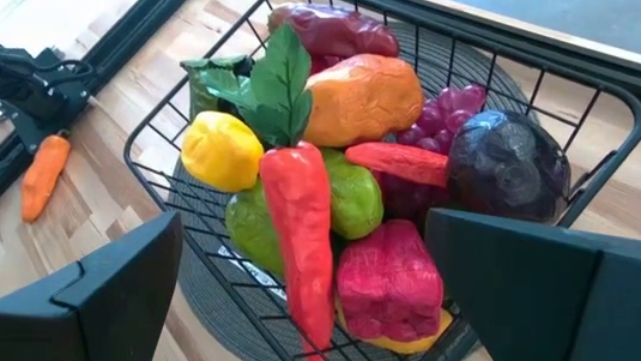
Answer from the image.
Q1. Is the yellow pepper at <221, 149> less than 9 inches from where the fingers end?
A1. yes

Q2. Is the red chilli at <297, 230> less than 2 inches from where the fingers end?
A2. no

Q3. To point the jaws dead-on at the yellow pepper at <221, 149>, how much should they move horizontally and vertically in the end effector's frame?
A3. 1.7 inches left and 1.1 inches down

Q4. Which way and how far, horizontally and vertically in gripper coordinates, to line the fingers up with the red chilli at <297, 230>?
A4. 0.2 inches right and 2.3 inches down

